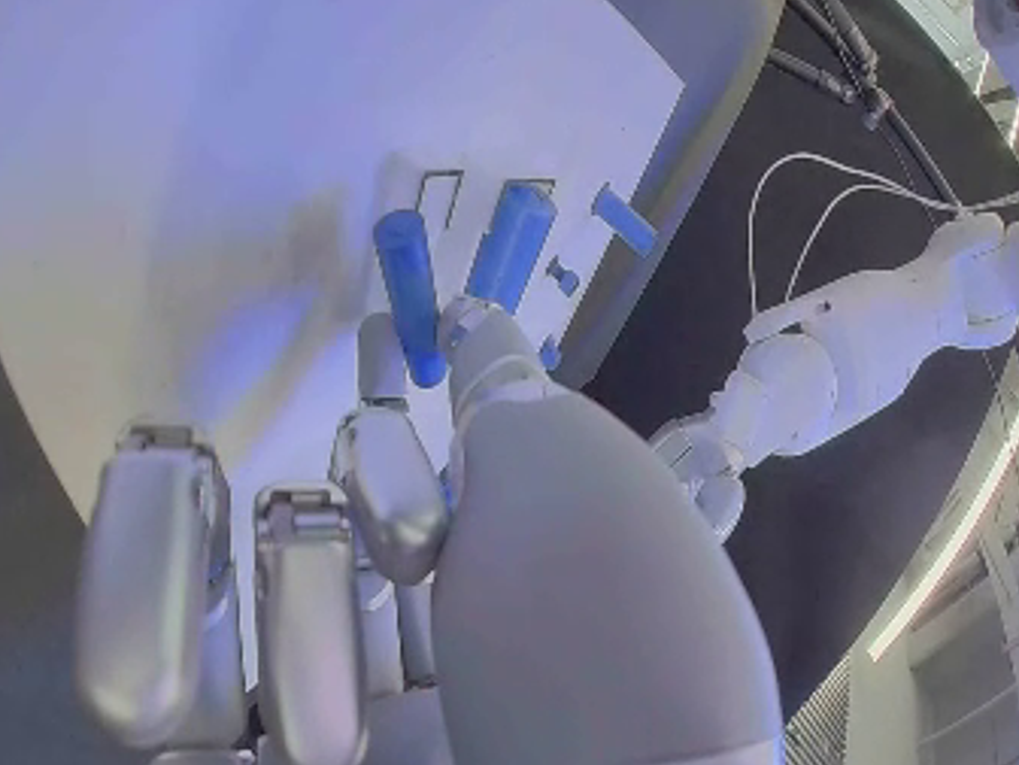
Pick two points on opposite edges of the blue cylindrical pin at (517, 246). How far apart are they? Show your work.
Actual size ≈ 2.0 cm
Edges: (487, 234), (537, 255)
Size in pixels = √((537 − 487)² + (255 − 234)²) = 54 px
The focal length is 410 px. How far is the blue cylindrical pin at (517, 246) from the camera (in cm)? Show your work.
Distance = focal length × actual size ÷ size in pixels = 410 × 2.0 ÷ 54 = 15.2 cm
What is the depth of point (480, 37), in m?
0.10
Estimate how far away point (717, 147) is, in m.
0.51
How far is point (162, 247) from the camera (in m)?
0.07
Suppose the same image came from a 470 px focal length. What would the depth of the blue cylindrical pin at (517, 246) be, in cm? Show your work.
Distance = focal length × actual size ÷ size in pixels = 470 × 2.0 ÷ 54 = 17.4 cm
